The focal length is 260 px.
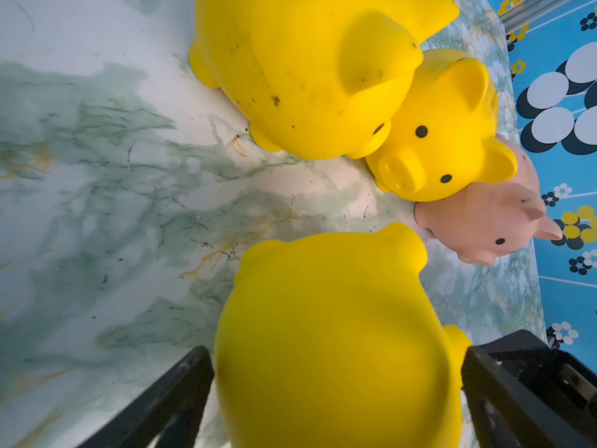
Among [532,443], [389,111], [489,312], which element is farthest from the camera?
[489,312]

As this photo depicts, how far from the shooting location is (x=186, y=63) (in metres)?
0.154

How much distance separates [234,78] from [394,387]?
0.423ft

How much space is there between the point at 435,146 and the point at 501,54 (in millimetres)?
609

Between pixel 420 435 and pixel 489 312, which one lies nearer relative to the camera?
pixel 420 435

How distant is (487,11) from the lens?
0.503 metres

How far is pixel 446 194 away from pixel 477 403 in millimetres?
144

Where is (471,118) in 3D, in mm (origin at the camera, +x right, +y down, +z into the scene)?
(111, -64, 153)

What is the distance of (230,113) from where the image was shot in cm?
16.6

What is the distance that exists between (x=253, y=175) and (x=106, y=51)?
8.8cm

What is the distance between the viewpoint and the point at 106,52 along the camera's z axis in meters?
0.135

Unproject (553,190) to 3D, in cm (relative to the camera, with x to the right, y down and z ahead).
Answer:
(59.3, -7.2, 53.3)

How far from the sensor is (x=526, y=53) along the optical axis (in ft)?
1.833

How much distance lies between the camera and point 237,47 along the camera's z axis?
4.25 inches

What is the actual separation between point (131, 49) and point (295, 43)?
9.3cm

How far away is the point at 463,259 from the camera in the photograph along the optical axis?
0.240m

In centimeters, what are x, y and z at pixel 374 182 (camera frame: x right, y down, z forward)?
(7.3, -3.7, 23.7)

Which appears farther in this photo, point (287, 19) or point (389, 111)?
point (389, 111)

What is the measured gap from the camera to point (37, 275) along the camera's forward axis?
11.9 cm

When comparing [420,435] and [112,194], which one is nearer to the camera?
[420,435]

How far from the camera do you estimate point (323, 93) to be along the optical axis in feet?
0.356

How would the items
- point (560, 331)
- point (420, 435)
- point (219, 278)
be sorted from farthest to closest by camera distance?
point (560, 331) → point (219, 278) → point (420, 435)
